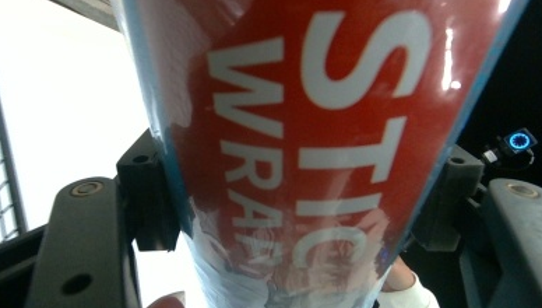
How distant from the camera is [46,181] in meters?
0.242

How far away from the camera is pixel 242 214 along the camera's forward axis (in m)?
0.067

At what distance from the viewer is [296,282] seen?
7.9cm

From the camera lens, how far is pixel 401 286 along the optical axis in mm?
435

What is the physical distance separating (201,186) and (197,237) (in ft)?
0.066

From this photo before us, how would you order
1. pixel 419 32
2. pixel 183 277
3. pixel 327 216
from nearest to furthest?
1. pixel 419 32
2. pixel 327 216
3. pixel 183 277

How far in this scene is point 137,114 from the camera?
37.9 centimetres

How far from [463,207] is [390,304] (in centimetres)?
43.2

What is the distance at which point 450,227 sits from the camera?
87 millimetres

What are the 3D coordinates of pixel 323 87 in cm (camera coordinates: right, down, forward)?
(0.8, -1.1, 4.9)

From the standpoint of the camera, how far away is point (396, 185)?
0.064 metres

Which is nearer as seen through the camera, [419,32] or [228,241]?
[419,32]

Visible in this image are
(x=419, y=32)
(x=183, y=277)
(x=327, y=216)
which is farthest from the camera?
(x=183, y=277)

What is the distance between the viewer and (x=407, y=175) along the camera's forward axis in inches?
2.51

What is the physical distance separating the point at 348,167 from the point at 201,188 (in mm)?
32

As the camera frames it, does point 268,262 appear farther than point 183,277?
No

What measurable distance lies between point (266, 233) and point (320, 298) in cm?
3.1

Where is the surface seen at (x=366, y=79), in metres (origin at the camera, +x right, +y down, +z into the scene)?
(0.015, -0.012, 0.048)

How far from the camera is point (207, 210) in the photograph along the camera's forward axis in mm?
71

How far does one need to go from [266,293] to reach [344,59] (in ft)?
0.213

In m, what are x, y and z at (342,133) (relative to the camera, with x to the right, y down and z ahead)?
(0.013, -0.004, 0.054)

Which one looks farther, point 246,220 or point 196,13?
point 246,220

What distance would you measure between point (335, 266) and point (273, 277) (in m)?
0.016
